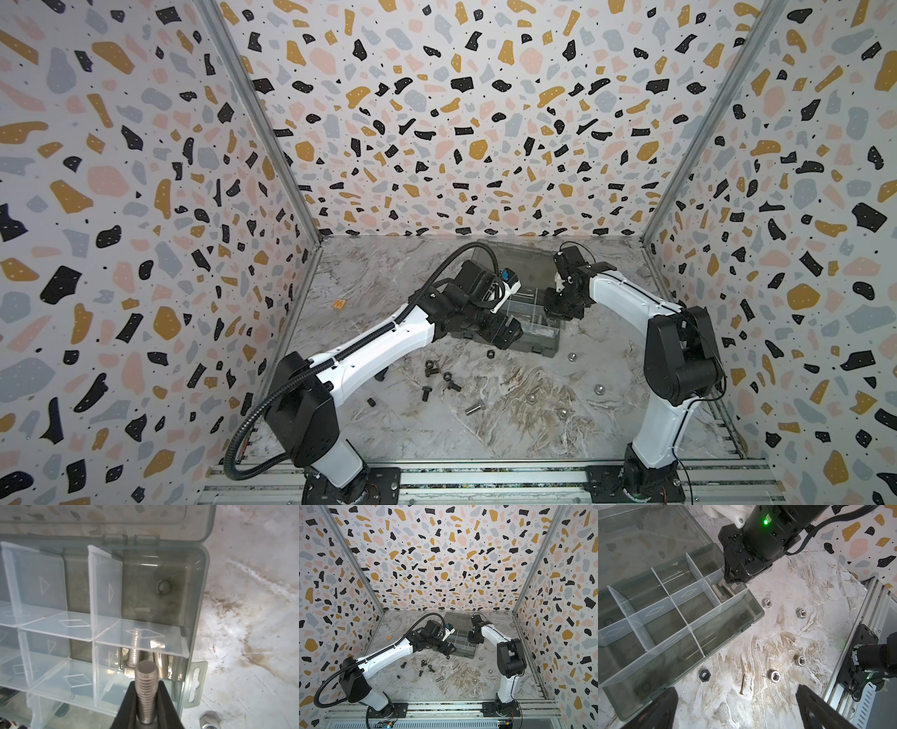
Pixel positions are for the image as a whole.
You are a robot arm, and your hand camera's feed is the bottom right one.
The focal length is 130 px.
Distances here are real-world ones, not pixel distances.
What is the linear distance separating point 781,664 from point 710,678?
0.171 m

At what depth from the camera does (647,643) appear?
20.9cm

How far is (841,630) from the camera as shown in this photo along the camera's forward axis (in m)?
0.398

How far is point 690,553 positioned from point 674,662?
21.7 cm

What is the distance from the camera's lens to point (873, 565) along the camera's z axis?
49.7 centimetres

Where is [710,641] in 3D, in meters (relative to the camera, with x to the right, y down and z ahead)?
(-0.085, 0.052, 0.278)

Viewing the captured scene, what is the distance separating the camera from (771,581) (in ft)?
1.230

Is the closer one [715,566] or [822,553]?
[715,566]

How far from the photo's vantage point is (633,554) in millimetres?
281

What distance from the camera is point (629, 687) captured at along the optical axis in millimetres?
212

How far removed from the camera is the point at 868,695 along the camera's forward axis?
14.31 inches

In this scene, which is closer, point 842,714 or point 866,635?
point 842,714

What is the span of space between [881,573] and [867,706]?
42.7 cm

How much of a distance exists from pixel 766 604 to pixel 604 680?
343mm

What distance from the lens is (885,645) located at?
1.074 ft

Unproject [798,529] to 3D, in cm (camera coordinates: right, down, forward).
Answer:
(5.3, -8.6, 14.2)

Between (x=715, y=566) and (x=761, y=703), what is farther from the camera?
(x=715, y=566)
